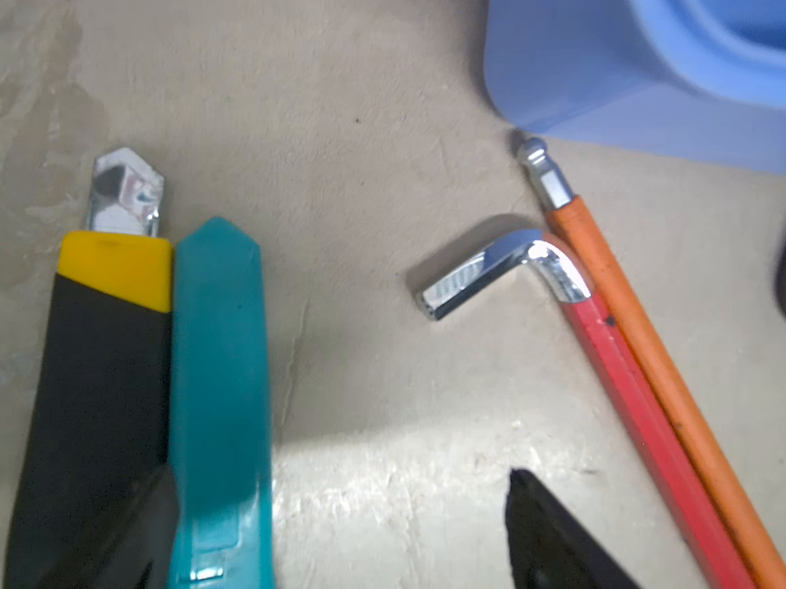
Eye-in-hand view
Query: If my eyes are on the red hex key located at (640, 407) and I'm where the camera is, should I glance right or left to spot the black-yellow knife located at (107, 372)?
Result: left
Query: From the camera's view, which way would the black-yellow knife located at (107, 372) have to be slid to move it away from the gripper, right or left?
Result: left
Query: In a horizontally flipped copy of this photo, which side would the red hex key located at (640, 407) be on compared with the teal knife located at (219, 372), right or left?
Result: left
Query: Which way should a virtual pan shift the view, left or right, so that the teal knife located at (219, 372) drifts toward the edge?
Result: right
